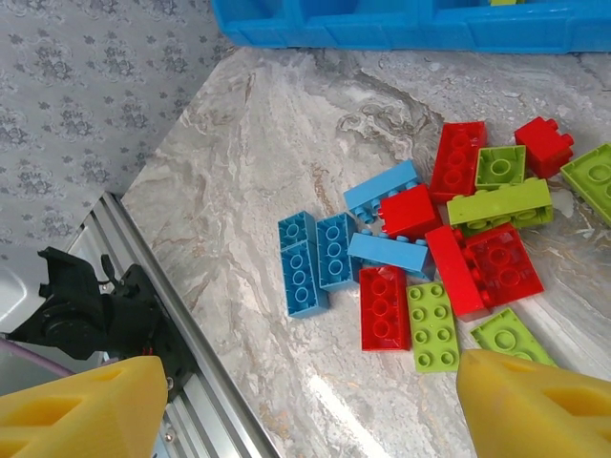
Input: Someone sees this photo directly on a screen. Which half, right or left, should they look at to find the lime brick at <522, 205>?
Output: right
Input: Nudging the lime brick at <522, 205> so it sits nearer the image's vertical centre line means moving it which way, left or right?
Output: left
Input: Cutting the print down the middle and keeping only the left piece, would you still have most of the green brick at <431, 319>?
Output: no
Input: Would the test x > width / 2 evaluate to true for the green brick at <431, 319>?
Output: yes
